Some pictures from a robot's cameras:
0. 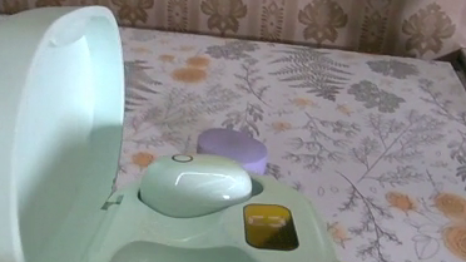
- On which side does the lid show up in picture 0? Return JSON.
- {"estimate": "left"}
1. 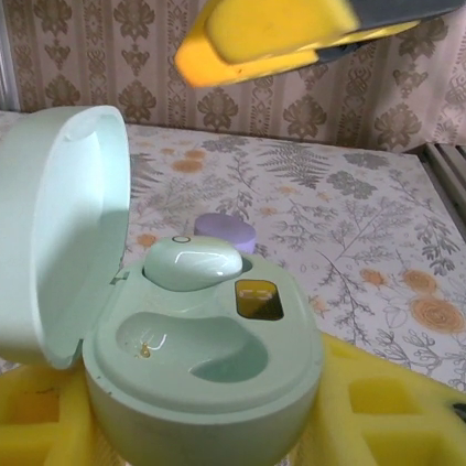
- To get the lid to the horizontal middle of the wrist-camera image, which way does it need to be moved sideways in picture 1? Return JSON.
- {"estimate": "right"}
